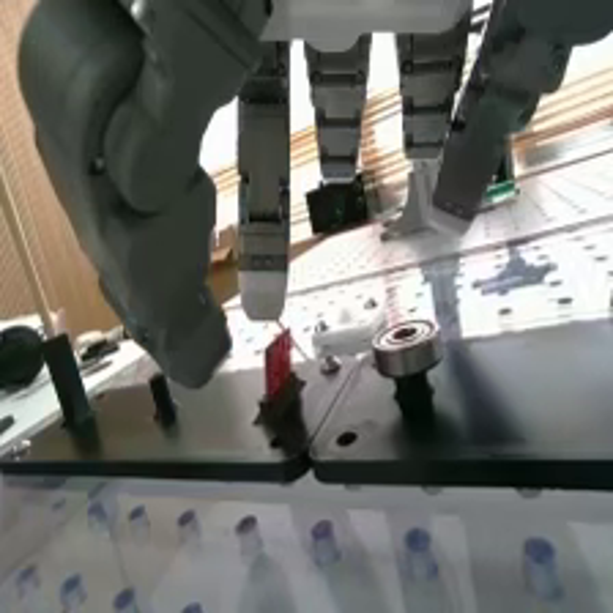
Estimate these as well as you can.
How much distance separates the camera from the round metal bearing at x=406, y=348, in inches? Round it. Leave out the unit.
5
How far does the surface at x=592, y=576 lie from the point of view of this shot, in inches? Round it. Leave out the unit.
3
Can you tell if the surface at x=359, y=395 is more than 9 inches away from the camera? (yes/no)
No
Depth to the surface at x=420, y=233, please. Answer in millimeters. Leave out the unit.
487
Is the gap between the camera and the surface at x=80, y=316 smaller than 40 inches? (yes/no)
No
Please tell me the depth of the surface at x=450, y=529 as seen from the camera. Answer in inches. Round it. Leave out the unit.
3
